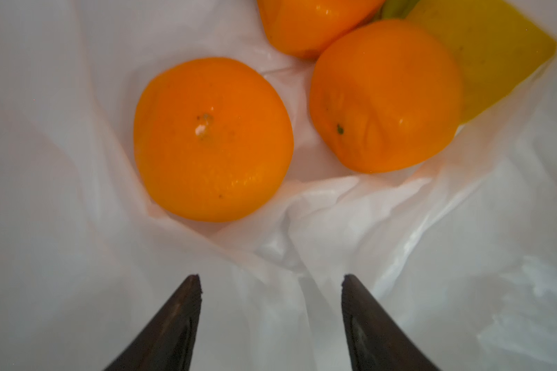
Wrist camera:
**Distance from the yellow fruit at [498, 46] to the orange at [214, 137], in meters?**
0.138

**How much is the width of the orange at [214, 137], in meters?**
0.069

